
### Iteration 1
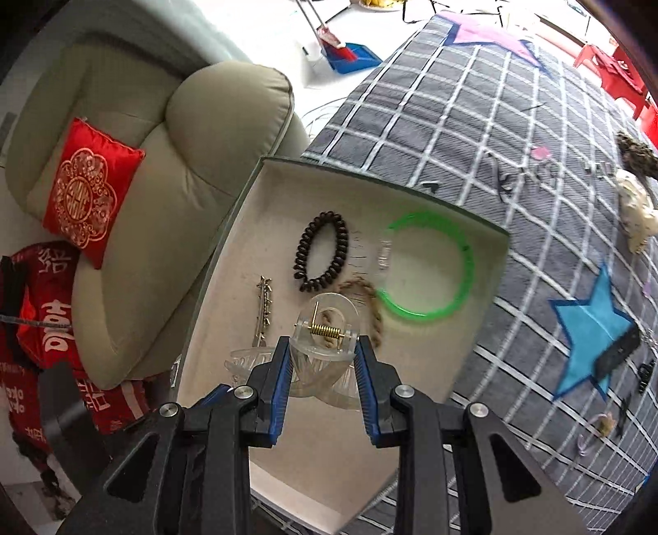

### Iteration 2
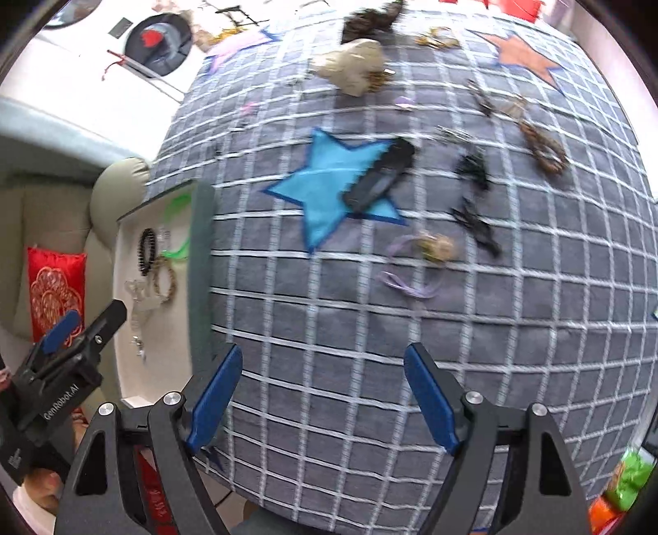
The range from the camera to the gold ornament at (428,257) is 0.180 metres.
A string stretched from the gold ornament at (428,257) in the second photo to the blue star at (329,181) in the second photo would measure 0.110 metres.
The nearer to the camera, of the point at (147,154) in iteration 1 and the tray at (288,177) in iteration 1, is the tray at (288,177) in iteration 1.
